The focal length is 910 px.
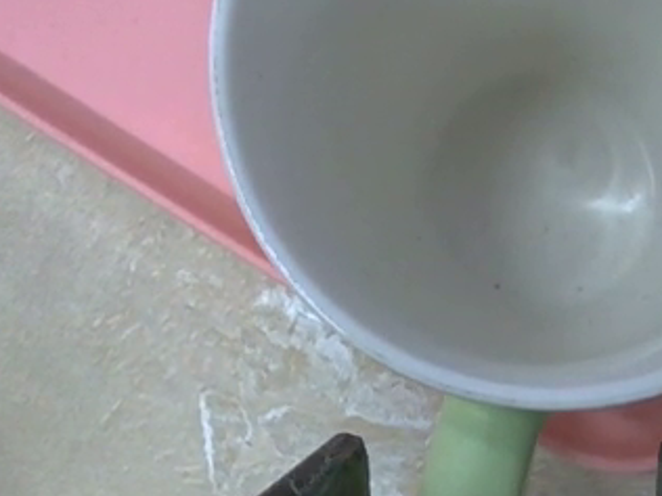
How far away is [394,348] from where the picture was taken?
103 millimetres

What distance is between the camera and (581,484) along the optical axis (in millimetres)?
195

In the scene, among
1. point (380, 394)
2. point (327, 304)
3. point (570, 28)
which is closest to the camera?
point (327, 304)

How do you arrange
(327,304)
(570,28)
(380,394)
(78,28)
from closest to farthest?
(327,304), (570,28), (380,394), (78,28)

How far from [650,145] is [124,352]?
4.98 inches

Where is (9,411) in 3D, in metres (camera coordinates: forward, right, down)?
(0.224, -0.072, 0.038)

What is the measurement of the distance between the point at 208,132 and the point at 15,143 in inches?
1.80

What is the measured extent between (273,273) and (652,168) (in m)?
0.087

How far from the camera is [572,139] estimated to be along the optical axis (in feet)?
0.578

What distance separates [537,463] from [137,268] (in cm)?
10.2

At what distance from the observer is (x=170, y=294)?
220 millimetres

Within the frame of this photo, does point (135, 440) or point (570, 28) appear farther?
point (135, 440)

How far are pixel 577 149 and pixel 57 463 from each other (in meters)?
0.137

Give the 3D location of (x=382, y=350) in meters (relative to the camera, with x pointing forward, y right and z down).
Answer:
(0.103, 0.006, 0.012)

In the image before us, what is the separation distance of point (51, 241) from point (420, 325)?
0.135m

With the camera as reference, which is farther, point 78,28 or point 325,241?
point 78,28

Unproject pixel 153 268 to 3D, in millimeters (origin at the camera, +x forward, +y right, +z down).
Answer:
(221, -39, 5)

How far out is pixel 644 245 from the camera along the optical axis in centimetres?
16.9

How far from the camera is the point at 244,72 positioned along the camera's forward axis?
0.112 metres

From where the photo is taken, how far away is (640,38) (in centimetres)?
15.2

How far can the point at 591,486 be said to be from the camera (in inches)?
7.67

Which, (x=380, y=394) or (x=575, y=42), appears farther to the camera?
(x=380, y=394)

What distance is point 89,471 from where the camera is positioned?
0.219 meters
